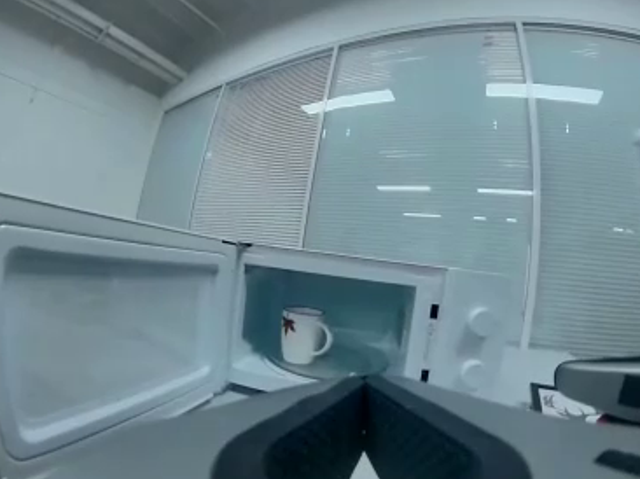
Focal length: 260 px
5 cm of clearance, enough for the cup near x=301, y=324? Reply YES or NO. NO
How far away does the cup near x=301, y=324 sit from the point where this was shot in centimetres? 43.7 cm.
